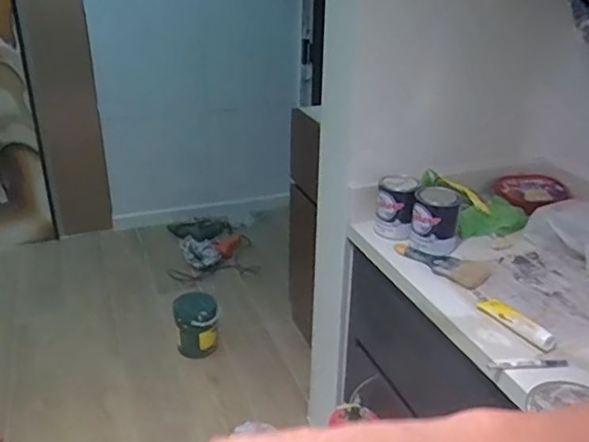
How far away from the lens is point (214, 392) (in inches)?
87.98

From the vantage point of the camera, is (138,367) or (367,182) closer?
(367,182)

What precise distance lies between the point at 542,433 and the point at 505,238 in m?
1.273

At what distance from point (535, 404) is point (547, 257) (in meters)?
0.542

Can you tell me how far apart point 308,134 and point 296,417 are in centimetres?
106.9

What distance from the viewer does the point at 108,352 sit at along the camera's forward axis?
2413 mm

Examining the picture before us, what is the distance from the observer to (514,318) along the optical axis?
1119 millimetres

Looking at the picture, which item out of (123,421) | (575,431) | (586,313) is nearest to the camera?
(575,431)

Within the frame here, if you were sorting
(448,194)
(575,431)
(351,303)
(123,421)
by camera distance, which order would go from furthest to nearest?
(123,421) > (351,303) > (448,194) > (575,431)

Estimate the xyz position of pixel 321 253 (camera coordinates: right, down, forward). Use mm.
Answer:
(85, 99, 1798)

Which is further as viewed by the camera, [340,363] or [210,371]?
[210,371]

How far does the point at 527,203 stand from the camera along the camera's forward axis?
163.8 cm

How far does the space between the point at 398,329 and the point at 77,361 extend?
1.519m

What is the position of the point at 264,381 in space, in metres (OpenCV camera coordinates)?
(-0.124, 0.650, 2.351)

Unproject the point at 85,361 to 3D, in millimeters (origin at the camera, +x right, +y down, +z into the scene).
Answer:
(-851, 573, 2366)

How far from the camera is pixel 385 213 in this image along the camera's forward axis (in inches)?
58.20

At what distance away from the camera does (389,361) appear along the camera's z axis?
58.44 inches

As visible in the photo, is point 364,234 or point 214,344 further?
point 214,344

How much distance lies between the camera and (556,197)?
1675 mm

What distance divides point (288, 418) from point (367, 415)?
0.694m

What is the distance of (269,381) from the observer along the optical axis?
7.684 ft

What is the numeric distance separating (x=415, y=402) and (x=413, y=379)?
0.194ft

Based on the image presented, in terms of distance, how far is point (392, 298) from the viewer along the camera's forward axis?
140.5cm
